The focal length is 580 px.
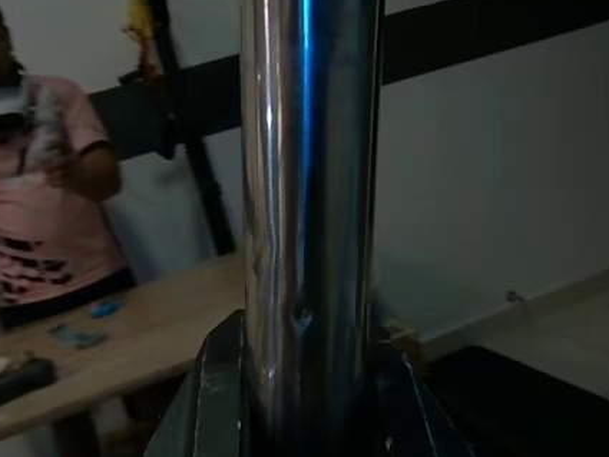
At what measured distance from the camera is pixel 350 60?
0.225ft

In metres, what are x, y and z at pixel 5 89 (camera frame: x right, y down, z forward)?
(-0.641, -0.299, 1.172)

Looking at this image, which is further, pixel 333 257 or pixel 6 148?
pixel 6 148

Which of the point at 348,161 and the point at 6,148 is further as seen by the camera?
the point at 6,148

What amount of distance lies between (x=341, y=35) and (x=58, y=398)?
826 millimetres

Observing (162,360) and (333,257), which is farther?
(162,360)

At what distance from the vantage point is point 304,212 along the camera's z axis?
68mm

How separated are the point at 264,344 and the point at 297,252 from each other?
0.01 meters

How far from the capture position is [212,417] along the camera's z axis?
0.232 ft

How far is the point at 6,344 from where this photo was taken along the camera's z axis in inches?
42.67

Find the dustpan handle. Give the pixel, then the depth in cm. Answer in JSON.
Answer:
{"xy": [308, 172], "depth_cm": 6.8}

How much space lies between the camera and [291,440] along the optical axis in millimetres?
72

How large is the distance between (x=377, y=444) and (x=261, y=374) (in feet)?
0.06

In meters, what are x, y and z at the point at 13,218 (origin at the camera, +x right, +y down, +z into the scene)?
(-0.636, -0.023, 1.190)

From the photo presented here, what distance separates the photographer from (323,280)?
0.07 meters

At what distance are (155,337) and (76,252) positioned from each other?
45.9 centimetres

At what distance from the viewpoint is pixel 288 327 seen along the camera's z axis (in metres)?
0.07

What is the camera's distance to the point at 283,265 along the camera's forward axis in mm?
69
